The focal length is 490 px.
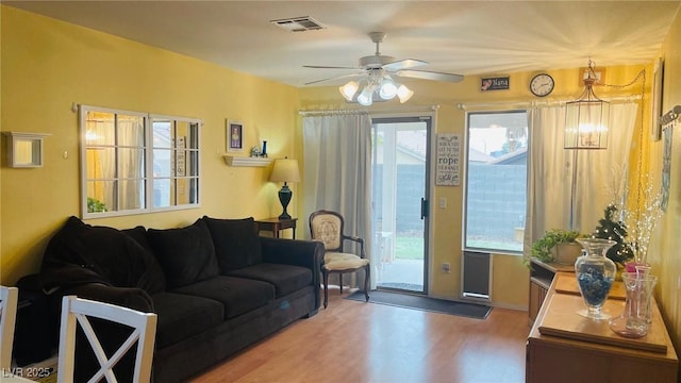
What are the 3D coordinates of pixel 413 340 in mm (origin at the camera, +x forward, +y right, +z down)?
(4094, 607, 1245)

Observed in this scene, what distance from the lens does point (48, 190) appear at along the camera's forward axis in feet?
11.1

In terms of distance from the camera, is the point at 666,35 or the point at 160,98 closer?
the point at 666,35

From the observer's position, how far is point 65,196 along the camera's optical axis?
3504 millimetres

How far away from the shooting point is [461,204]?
5266 millimetres

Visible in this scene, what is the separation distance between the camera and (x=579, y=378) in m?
2.23

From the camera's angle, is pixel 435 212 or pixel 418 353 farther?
pixel 435 212

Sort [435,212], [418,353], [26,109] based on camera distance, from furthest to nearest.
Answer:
1. [435,212]
2. [418,353]
3. [26,109]

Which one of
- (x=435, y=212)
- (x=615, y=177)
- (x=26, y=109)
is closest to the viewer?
(x=26, y=109)

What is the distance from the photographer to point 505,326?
4.53 metres

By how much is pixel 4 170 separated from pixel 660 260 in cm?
426

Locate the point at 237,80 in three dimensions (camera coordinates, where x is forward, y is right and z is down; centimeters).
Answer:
(512, -107, -116)

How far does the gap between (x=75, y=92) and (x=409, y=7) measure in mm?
2427

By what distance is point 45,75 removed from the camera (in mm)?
3344

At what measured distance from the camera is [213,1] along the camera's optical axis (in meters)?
2.98

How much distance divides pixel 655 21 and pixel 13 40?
4.16 metres

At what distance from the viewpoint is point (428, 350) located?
12.8 feet

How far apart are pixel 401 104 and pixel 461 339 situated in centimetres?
265

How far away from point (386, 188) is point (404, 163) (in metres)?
0.37

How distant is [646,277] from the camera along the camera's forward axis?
232cm

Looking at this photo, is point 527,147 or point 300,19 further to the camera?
point 527,147

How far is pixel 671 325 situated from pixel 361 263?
3.05 metres

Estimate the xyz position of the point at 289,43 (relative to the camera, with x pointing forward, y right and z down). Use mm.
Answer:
(3918, -403, -1183)
